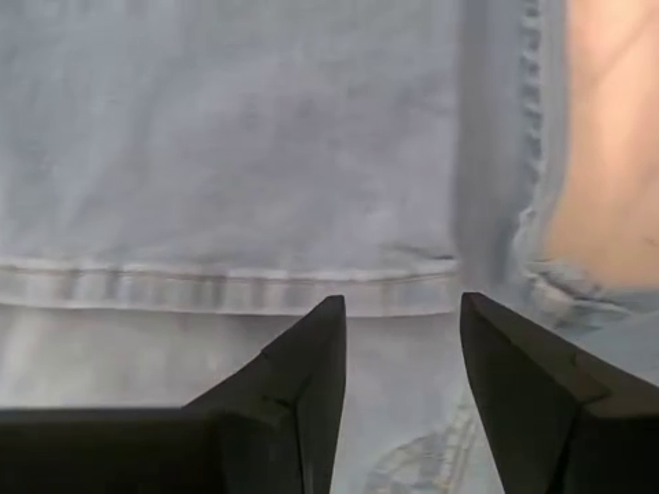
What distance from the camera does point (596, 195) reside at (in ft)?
0.57

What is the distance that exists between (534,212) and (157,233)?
14.2 cm

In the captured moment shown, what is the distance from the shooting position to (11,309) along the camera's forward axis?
0.18m

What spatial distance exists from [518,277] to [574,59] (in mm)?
94

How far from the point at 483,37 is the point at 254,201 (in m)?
0.12

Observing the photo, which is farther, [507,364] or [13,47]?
[13,47]

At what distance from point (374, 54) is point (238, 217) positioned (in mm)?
87

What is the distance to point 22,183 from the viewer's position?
18.1 centimetres

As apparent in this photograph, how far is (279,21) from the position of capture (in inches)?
7.34

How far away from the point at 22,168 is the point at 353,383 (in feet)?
0.51

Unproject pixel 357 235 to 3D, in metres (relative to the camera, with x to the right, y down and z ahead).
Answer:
(0.011, -0.004, 0.173)

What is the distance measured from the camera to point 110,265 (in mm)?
172

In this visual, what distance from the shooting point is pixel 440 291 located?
6.72 inches

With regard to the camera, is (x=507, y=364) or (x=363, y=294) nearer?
(x=507, y=364)

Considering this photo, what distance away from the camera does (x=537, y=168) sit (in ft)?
0.55

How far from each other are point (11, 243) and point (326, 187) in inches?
4.86

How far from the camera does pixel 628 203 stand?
175mm

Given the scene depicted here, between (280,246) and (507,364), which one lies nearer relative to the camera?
(507,364)

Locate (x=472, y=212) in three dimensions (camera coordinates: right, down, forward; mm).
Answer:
(56, -14, 171)

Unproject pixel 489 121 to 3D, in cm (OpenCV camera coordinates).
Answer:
(6.4, -5.0, 17.5)

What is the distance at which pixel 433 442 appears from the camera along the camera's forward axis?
17.0cm
